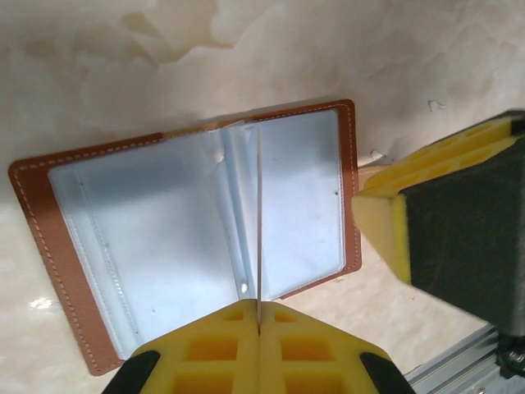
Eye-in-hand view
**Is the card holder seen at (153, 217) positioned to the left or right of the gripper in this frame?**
left

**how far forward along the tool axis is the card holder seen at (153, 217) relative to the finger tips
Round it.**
approx. 6 centimeters

